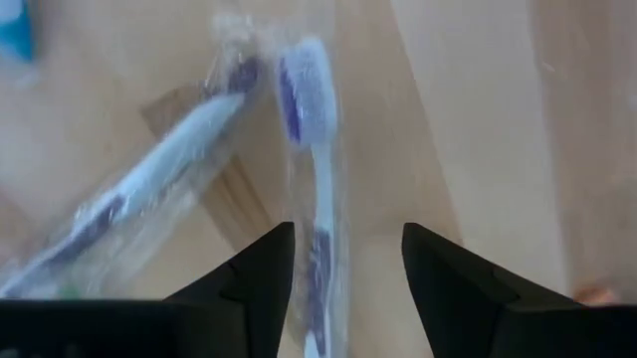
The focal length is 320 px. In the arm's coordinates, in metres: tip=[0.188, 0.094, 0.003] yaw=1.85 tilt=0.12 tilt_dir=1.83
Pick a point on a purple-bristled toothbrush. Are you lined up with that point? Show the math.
Purple-bristled toothbrush: at (304, 71)
Where the gripper would land: (341, 212)
Error right in the image ~ -0.014 m
Error up in the image ~ 0.052 m
Image right, in the arm's axes = (cos(yaw), sin(yaw)) = (cos(1.85), sin(1.85)) = (-0.276, 0.961)
Image up, in the arm's axes = (-sin(yaw), cos(yaw)) = (-0.961, -0.276)
Move = error right * image right + error up * image up = -0.014 * (-0.276, 0.961) + 0.052 * (-0.961, -0.276) = (-0.046, -0.028) m
Target = tip + move = (0.188, 0.094) + (-0.046, -0.028) = (0.142, 0.066) m
Distance to move = sqrt((-0.046)**2 + (-0.028)**2) = 0.054 m
Lined up (within 0.02 m)? 0.054 >= 0.02, so no
